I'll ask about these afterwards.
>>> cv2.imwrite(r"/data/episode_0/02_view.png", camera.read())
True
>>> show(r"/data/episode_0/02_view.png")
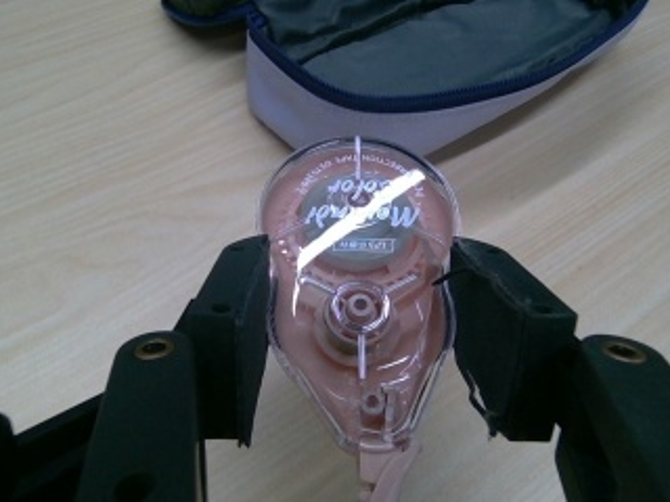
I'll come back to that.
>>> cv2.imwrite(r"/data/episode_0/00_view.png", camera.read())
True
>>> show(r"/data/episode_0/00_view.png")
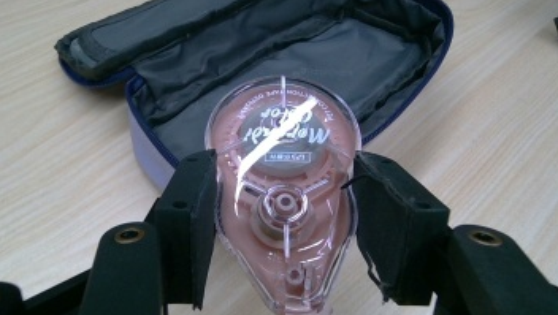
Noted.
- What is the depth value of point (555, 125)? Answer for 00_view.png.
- 9.7 inches
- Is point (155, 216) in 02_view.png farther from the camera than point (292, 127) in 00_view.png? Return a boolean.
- true
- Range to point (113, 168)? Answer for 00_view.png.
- 8.1 inches
